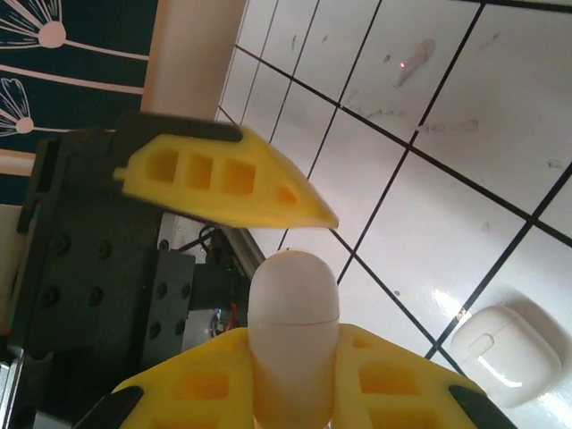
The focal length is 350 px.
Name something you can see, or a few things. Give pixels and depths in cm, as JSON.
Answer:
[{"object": "closed white charging case", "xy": [294, 313], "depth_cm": 7.7}]

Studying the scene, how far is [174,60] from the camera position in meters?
0.598

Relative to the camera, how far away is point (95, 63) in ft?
1.823

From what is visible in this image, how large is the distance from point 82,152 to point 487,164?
21.4 cm

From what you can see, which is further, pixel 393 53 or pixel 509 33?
pixel 393 53

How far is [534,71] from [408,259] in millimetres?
137

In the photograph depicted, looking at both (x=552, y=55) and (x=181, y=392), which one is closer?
(x=181, y=392)

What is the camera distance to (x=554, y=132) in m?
0.184

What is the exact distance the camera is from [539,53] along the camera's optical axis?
0.633ft

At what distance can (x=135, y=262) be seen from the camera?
135mm

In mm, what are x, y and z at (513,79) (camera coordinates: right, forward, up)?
(132, 203, 80)

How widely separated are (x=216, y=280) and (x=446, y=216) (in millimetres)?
304

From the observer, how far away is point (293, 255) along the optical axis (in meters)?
0.087

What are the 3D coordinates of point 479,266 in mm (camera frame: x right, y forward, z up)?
(118, 213, -30)

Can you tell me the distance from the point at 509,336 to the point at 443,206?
89mm

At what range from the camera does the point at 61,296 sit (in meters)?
0.113

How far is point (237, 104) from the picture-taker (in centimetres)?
53.7

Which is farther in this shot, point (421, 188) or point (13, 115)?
point (13, 115)
